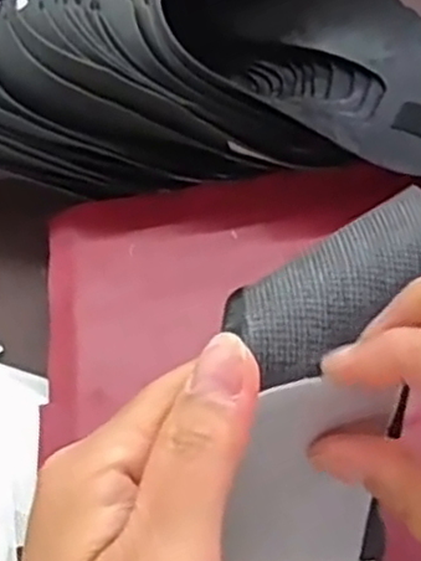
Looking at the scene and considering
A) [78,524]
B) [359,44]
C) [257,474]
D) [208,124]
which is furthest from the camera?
[359,44]

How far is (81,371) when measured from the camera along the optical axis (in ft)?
1.360

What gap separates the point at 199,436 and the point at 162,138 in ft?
0.953

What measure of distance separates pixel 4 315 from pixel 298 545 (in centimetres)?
27.5

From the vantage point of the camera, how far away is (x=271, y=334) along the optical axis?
0.211 m

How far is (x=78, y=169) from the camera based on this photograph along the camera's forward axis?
1.513 ft

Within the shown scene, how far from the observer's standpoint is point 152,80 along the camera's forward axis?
1.458 feet

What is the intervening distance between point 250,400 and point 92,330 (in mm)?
244

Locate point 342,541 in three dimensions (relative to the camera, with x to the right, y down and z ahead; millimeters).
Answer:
(37, 73, 234)

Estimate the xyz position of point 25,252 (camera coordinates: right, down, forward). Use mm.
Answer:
(-109, -17, 481)

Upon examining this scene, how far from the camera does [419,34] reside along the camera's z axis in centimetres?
52.4

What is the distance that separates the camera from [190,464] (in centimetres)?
18.0

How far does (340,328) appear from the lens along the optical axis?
217mm

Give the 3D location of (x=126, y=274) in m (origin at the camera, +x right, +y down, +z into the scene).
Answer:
(-0.046, -0.003, 0.445)

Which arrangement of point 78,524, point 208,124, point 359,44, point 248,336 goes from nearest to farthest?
point 78,524 < point 248,336 < point 208,124 < point 359,44

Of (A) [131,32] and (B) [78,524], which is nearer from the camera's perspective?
(B) [78,524]

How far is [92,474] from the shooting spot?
7.37 inches

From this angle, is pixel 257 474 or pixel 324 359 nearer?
pixel 324 359

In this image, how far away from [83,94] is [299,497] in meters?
0.286

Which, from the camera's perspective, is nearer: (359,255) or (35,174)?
(359,255)

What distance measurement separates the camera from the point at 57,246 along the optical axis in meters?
0.463

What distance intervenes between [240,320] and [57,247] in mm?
268

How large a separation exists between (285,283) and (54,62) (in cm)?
28.4
